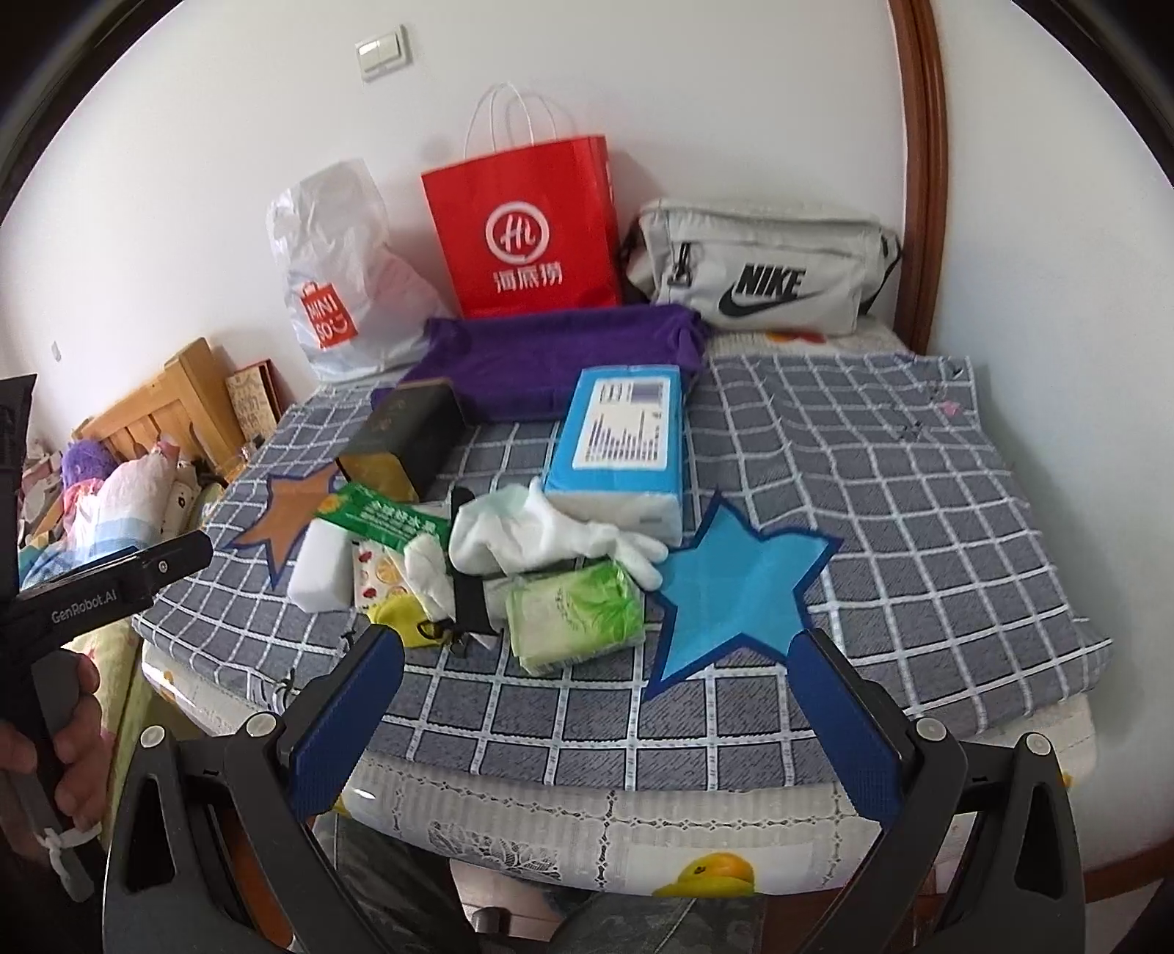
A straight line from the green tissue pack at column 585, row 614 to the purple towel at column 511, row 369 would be 374 mm long.
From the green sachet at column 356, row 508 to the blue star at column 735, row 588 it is 273 mm.
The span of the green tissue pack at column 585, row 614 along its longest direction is 81 mm.
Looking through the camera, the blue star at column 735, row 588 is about 279 mm away.
